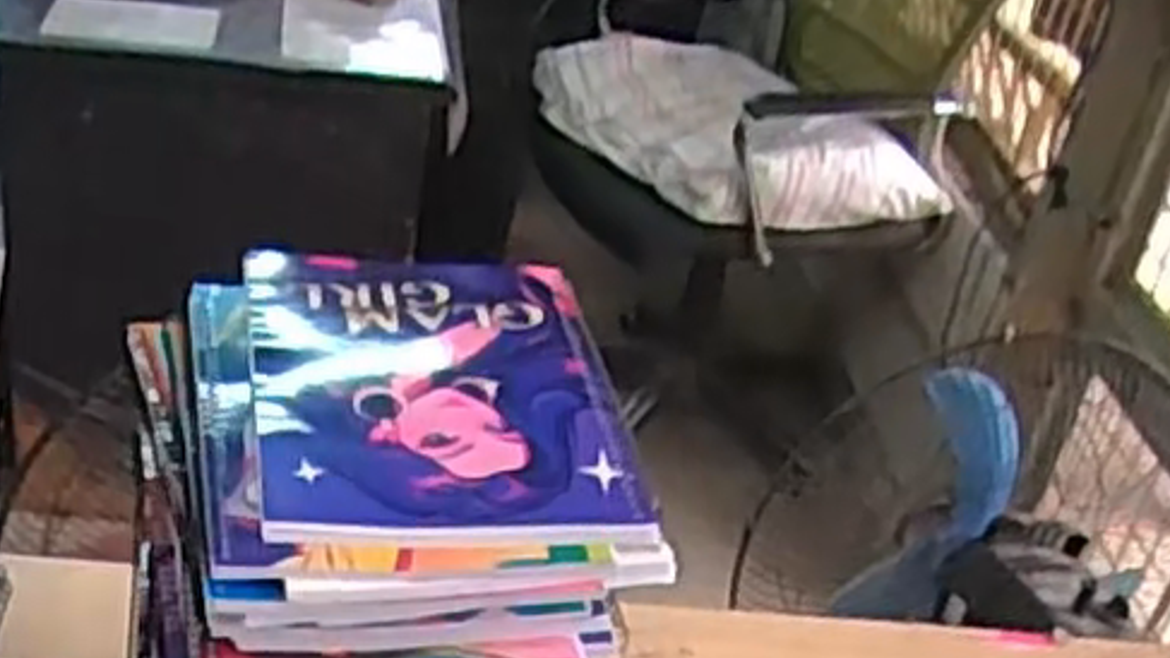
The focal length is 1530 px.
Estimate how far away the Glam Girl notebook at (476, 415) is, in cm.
63.3
